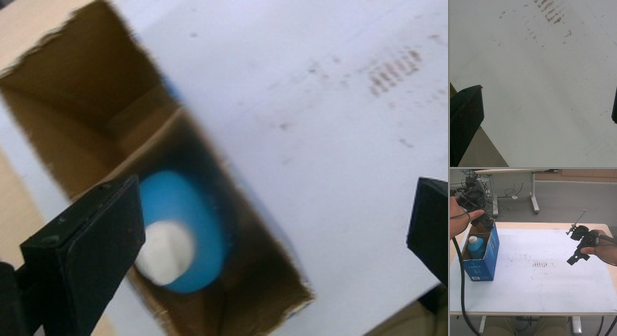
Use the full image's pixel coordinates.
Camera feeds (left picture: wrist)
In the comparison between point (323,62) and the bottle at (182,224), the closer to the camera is the bottle at (182,224).
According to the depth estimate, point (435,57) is 34.5 cm from the camera.
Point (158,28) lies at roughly 37.6 cm from the camera.
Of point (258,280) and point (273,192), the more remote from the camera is point (273,192).
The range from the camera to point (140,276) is 20.8 cm.
